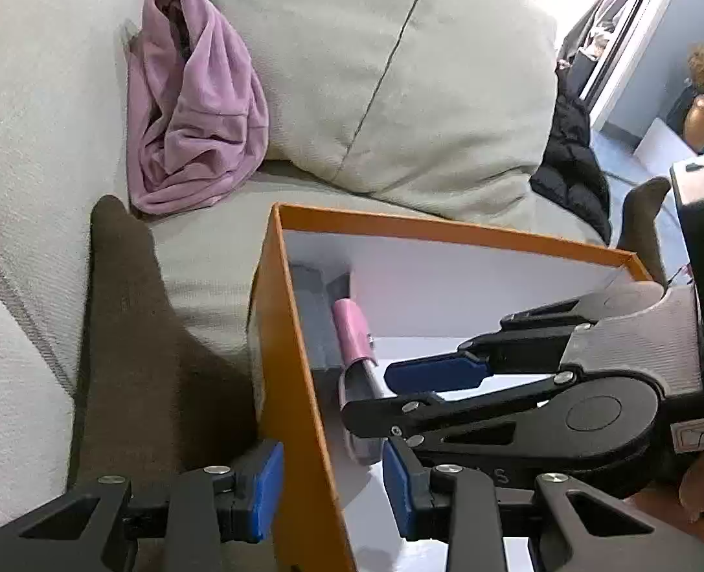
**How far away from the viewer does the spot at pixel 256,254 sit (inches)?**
Somewhere near 15.7 inches.

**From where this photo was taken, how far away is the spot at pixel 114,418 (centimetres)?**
Maybe 23.8 centimetres.

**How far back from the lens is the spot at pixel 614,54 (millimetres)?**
It's 2388 millimetres away.

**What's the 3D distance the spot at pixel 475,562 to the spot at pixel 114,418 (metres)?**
Straight line: 0.234 metres.

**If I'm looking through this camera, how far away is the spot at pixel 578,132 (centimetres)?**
That's 65.7 centimetres.

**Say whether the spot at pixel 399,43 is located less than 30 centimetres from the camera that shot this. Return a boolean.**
false

